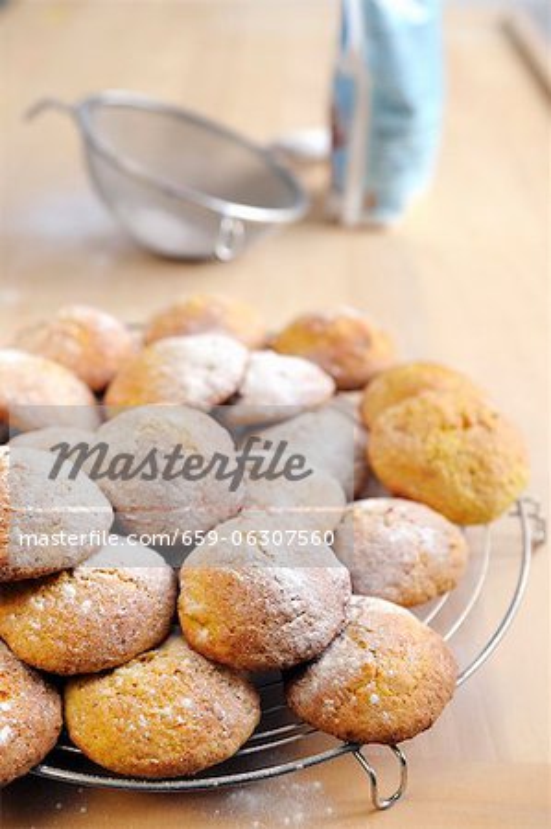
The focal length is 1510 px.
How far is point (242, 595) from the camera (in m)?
0.57
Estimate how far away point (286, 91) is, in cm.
127.4
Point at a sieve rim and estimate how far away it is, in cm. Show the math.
Pixel: (181, 188)
Opposite edges: (76, 105), (304, 212)
Size in the image = sqrt((304 - 76)**2 + (212 - 105)**2) = 252 px
Actual size ~ 15.5 cm
Depth = focal length * actual size / size in the image = 1510 * 15.5 / 252 = 92.9 cm
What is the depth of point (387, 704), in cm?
56.7
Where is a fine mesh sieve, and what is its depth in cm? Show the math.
Pixel: (181, 177)
Opposite edges: (34, 107), (299, 218)
Size in the image = sqrt((299 - 34)**2 + (218 - 107)**2) = 287 px
Actual size ~ 18.9 cm
Depth = focal length * actual size / size in the image = 1510 * 18.9 / 287 = 99.4 cm
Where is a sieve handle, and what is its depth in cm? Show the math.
Pixel: (48, 105)
Opposite edges: (26, 109), (72, 107)
Size in the image = sqrt((72 - 26)**2 + (109 - 107)**2) = 46 px
Actual size ~ 2.9 cm
Depth = focal length * actual size / size in the image = 1510 * 2.9 / 46 = 95.2 cm
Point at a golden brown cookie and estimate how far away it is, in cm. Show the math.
Pixel: (161, 713)
Opposite edges: (67, 721), (258, 706)
Size in the image = sqrt((258 - 67)**2 + (721 - 706)**2) = 192 px
Actual size ~ 7.2 cm
Depth = focal length * actual size / size in the image = 1510 * 7.2 / 192 = 56.6 cm
